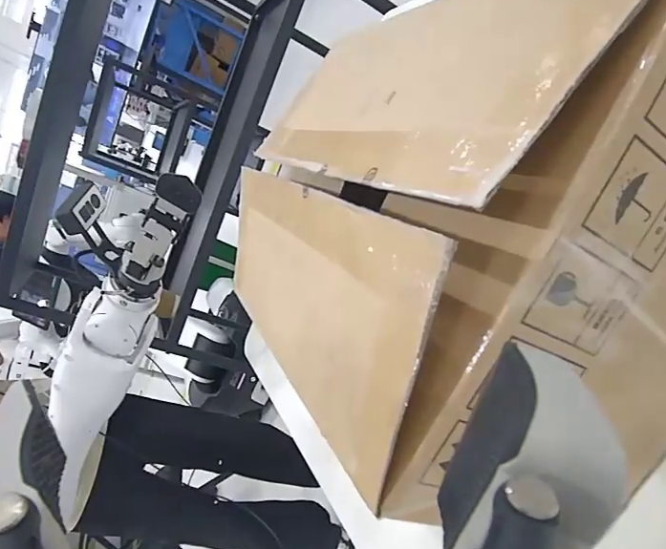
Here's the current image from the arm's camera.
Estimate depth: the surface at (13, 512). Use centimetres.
6.6 centimetres
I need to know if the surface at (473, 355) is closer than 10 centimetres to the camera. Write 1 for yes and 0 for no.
0
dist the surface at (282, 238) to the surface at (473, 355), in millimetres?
173 millimetres
